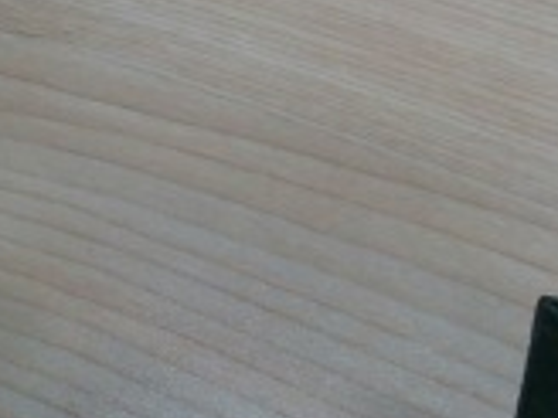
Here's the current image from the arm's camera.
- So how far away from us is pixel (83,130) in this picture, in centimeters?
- 15.2 cm
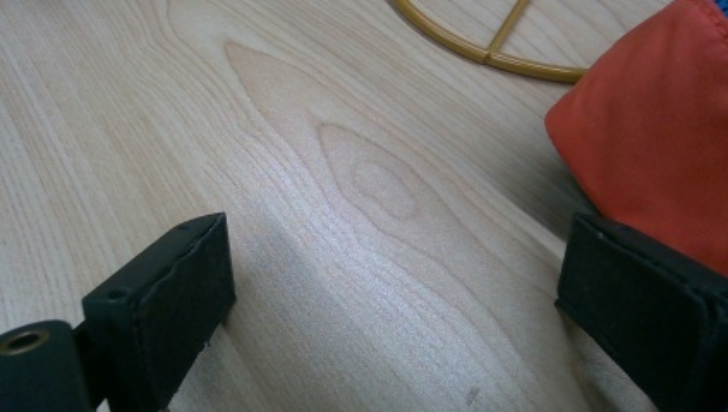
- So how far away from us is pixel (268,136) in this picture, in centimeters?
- 12.3 cm
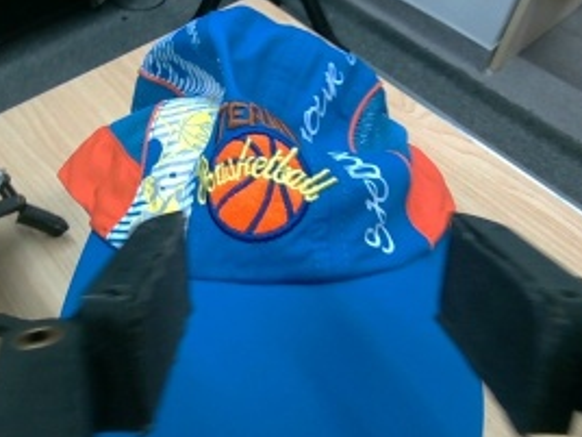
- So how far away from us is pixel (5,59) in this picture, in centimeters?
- 153.5 cm
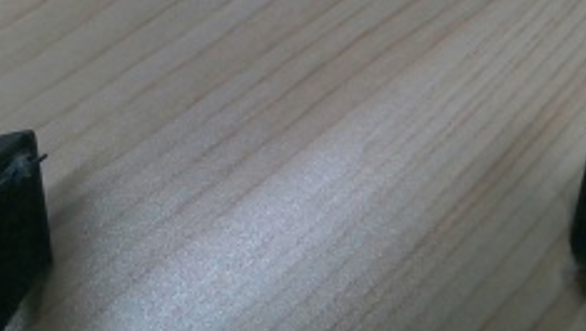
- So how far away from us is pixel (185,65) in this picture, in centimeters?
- 11.3 cm
